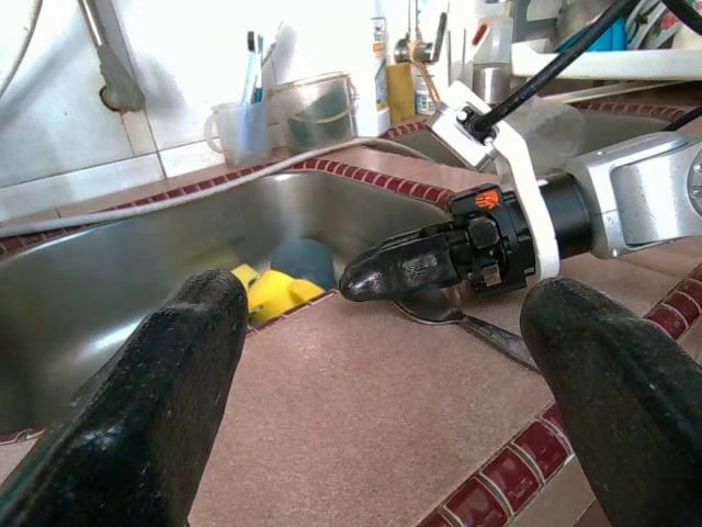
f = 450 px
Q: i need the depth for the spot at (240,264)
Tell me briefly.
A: Roughly 59.8 centimeters.
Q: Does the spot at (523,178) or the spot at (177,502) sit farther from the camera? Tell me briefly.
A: My answer is the spot at (523,178).
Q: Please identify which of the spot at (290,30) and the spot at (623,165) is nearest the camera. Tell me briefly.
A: It looks like the spot at (623,165) is nearer.
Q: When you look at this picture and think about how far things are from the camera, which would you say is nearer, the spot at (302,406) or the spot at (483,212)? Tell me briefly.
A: The spot at (302,406) sits closer.
